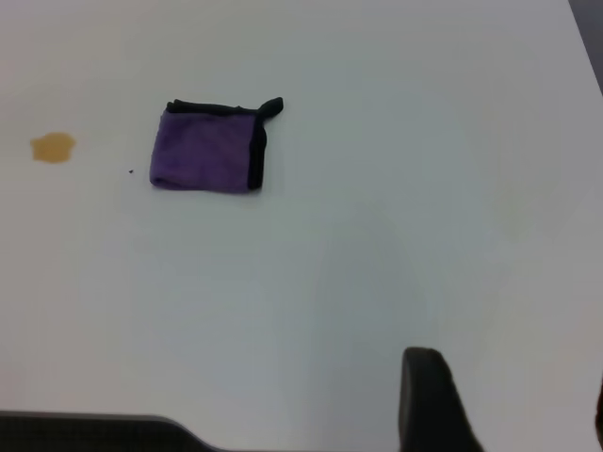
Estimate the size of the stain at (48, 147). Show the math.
Real span ≈ 4.1 cm
Edge pixels: (32, 147), (73, 147)
Span in pixels = 73 − 32 = 41 px
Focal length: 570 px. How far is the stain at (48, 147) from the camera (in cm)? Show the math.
Distance = focal length × real span ÷ span in pixels = 570 × 4.1 ÷ 41 = 57.0 cm
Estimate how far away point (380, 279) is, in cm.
52.6
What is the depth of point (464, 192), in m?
0.577
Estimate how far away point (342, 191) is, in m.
0.575
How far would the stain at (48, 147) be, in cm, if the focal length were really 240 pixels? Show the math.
Distance = focal length × real span ÷ span in pixels = 240 × 4.1 ÷ 41 = 24.0 cm
